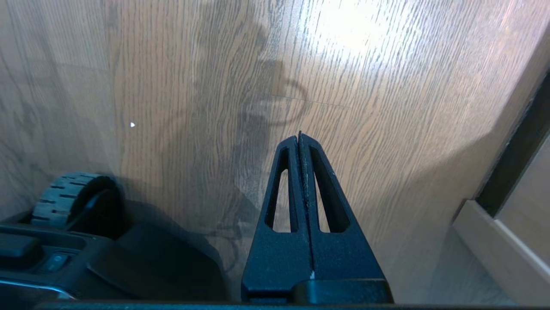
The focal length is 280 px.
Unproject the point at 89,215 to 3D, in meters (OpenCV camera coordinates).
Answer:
(-0.277, 0.091, 0.410)

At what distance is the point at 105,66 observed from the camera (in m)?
0.42

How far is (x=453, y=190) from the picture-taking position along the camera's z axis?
1.561 feet

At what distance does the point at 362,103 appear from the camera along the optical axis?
1.365 feet

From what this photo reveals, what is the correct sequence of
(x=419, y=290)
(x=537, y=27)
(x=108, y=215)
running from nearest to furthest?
(x=537, y=27)
(x=108, y=215)
(x=419, y=290)

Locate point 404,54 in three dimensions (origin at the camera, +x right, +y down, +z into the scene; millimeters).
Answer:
(186, -143, 387)

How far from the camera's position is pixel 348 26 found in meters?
0.38

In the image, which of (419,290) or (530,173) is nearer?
(530,173)

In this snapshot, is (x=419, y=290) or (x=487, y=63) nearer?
(x=487, y=63)

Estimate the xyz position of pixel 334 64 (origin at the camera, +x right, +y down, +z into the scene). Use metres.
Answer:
(0.088, -0.130, 0.396)

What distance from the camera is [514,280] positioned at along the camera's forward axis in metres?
0.35

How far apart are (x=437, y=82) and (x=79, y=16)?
1.736 feet

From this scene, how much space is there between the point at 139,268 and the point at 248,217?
0.21 m

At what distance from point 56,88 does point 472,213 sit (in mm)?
716

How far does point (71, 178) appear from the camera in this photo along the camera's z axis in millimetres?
427

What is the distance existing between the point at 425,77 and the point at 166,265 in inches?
19.07

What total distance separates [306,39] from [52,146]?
18.56 inches

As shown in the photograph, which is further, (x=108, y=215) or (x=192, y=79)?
(x=108, y=215)

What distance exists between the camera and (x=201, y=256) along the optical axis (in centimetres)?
50.8

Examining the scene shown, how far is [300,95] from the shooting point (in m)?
0.42

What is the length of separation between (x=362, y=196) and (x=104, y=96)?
459mm

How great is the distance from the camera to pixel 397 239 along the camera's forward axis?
0.52 m

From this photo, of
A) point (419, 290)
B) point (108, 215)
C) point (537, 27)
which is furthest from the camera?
point (419, 290)
